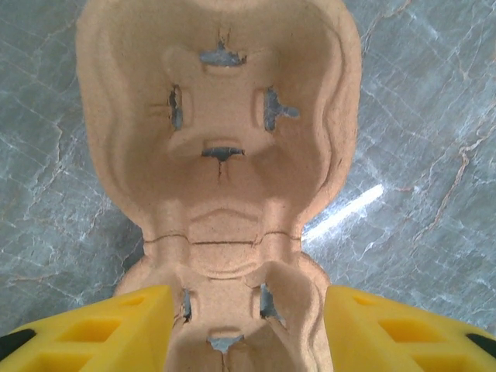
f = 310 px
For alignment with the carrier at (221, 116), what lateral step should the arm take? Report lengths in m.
left: 0.014 meters
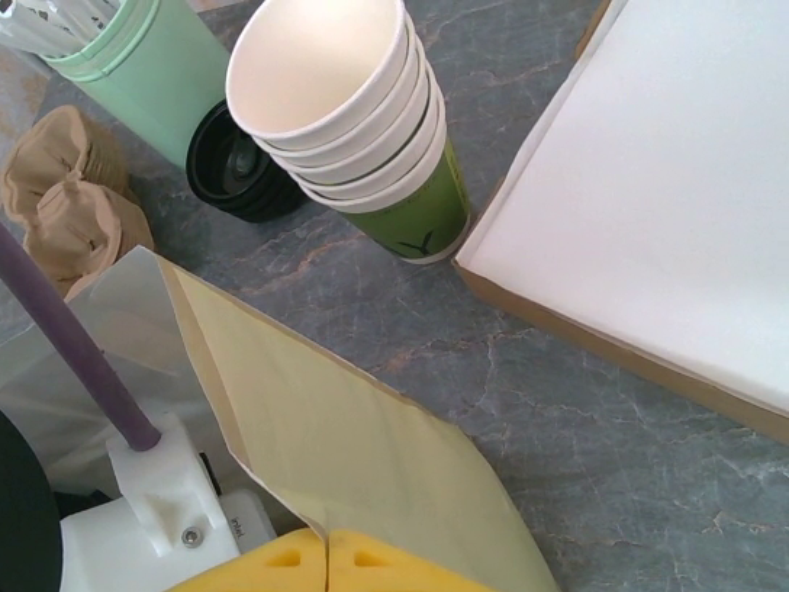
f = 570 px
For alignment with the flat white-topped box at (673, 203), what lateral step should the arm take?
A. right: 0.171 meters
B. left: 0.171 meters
A
